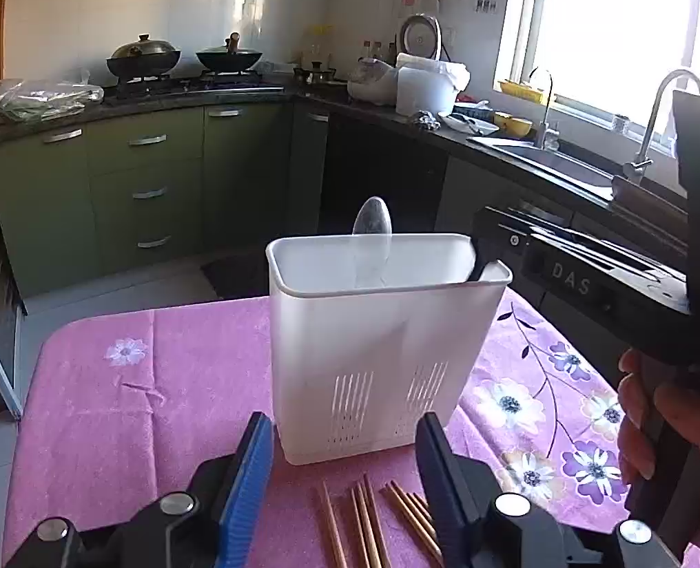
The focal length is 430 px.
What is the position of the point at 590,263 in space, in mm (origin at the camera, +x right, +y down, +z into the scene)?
(91, -9, 142)

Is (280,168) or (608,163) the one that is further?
(280,168)

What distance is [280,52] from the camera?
2.07 meters

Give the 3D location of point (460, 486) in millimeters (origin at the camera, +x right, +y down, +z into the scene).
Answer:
(25, 45, 86)

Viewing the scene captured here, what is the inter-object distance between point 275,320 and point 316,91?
1690 millimetres

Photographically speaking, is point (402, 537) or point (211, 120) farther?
point (211, 120)

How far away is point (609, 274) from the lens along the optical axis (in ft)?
0.44

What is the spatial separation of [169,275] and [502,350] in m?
1.68

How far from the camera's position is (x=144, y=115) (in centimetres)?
137.5

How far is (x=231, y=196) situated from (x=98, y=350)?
1.50 m

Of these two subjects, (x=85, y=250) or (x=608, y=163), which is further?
(x=85, y=250)

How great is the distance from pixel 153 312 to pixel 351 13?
2.12m

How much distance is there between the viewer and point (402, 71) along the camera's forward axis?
4.314 feet

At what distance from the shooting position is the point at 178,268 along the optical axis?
183.2 centimetres

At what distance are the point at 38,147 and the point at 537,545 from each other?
169.7 centimetres

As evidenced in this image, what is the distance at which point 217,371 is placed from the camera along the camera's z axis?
36.9cm

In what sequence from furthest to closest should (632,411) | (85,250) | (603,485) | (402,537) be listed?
(85,250)
(603,485)
(402,537)
(632,411)

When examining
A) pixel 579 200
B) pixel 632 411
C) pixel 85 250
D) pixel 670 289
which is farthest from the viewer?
pixel 85 250

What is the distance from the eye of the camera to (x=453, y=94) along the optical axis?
132.8 centimetres

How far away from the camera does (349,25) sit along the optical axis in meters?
1.97

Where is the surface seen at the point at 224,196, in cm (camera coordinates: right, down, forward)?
(-53.7, -38.5, 175.7)

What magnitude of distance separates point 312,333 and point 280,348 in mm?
26

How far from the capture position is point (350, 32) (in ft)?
6.46
